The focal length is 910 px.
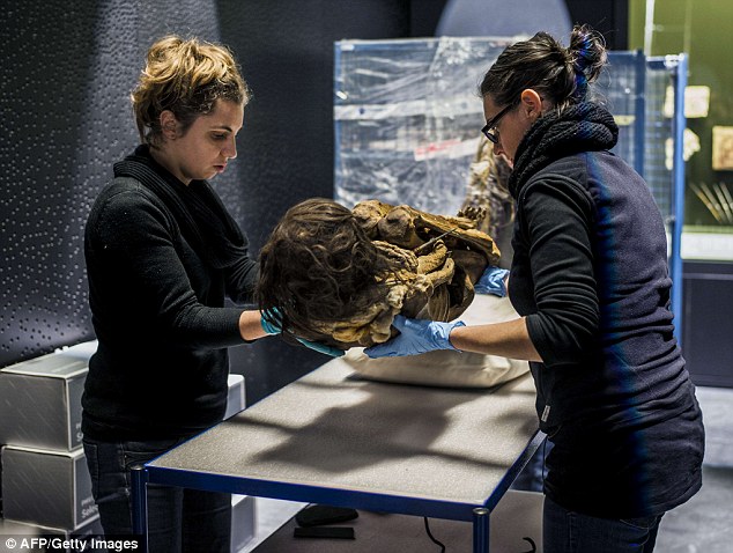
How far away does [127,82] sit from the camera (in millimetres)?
3066

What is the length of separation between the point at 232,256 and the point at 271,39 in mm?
2171

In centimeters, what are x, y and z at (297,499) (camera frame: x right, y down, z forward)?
(-13, 41, 169)

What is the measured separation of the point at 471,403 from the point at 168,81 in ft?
3.42

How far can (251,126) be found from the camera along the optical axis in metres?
3.96

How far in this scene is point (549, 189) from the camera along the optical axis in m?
1.51

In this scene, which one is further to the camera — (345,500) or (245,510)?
(245,510)

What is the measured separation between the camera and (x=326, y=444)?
75.7 inches

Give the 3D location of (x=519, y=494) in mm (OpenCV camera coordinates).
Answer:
(435, 618, 2582)

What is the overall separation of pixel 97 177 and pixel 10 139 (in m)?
0.39

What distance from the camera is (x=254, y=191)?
13.2ft

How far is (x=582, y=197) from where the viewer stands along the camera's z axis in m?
1.50

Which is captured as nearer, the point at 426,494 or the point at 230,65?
the point at 426,494

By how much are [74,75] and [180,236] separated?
3.67 feet

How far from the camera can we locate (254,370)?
412cm

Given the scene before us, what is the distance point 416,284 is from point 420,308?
5 cm

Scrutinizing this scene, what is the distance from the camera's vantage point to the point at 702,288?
533 centimetres

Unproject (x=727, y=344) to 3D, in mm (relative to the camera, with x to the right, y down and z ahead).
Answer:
(2115, 396, 5328)

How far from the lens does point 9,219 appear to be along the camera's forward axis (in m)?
2.62

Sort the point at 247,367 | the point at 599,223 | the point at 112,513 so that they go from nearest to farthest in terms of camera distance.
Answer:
the point at 599,223 → the point at 112,513 → the point at 247,367

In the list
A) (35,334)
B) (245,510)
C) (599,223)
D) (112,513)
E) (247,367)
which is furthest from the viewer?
(247,367)

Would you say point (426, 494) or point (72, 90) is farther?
point (72, 90)

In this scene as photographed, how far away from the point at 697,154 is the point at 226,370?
4.21m
